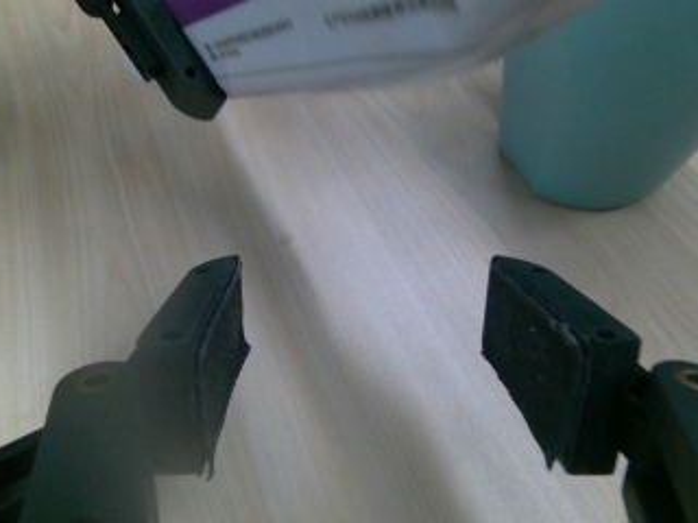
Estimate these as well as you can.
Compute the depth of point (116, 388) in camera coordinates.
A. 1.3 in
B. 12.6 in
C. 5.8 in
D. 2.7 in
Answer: D.
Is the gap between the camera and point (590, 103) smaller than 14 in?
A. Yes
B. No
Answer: A.
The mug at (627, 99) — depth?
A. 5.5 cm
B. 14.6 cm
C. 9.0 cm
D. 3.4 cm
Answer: B.
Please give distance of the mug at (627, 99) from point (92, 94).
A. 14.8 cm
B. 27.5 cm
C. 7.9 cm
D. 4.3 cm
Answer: B.
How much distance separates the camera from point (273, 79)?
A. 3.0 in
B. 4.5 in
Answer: B.
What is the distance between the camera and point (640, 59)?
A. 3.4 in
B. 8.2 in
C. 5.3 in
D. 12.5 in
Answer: C.
